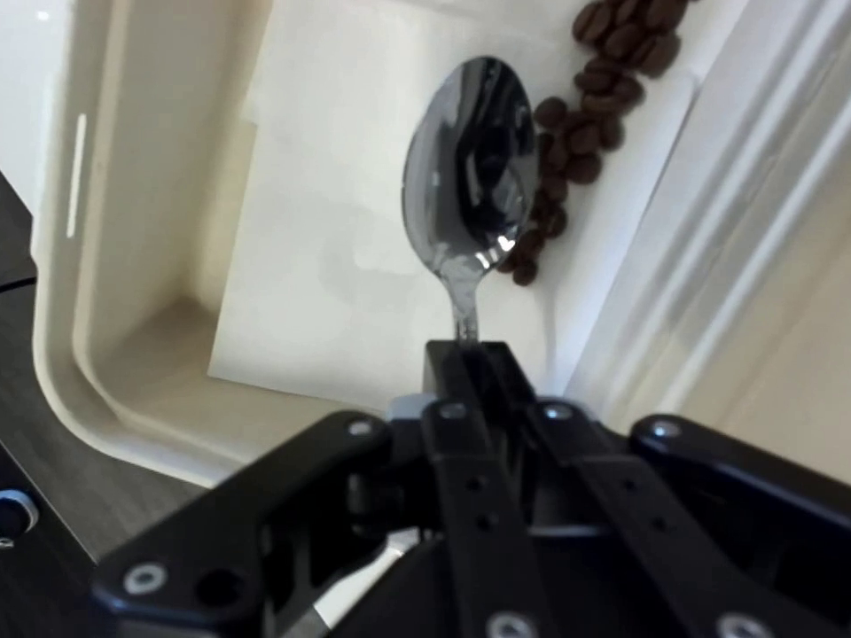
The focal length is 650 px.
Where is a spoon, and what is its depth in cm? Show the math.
Pixel: (471, 158)
Endpoints: (443, 283), (499, 60)
Span in the image = √((499 - 443)² + (283 - 60)²) = 230 px
Actual span ≈ 5.5 cm
Depth = focal length × actual span / span in the image = 650 × 5.5 / 230 = 15.5 cm
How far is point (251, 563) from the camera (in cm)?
9.0
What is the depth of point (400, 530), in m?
0.13
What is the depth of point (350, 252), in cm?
20.8
